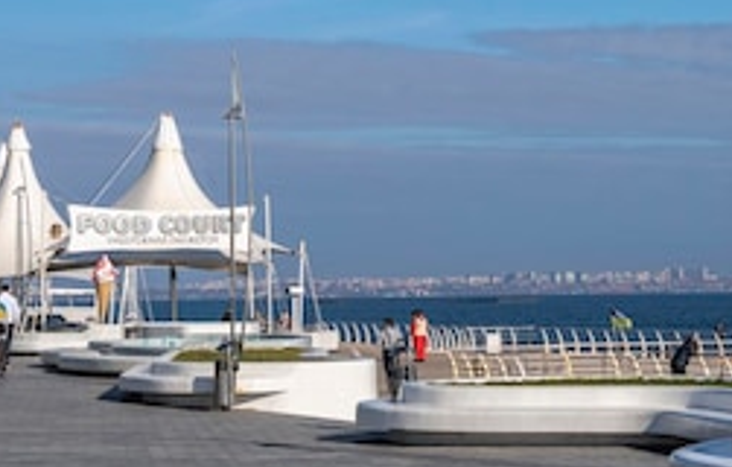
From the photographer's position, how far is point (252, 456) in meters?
21.3

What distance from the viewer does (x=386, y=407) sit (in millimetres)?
22499

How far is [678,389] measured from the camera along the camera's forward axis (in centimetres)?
2153

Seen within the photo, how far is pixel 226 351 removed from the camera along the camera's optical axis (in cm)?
3016

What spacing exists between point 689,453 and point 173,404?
52.4 feet

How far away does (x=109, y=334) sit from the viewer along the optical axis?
5282cm

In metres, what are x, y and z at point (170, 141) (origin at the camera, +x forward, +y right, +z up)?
(60.17, -5.53, 2.60)

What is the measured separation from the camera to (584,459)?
791 inches

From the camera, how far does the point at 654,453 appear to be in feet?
67.7

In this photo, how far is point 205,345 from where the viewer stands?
126ft

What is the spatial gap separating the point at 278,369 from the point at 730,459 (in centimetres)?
1650

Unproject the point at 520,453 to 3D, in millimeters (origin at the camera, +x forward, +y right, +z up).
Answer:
(20883, 1517, -2159)

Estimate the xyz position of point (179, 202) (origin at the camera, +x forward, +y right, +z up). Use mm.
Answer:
(58917, -5165, 849)

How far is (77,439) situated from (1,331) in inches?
652

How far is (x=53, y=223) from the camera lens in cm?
6672
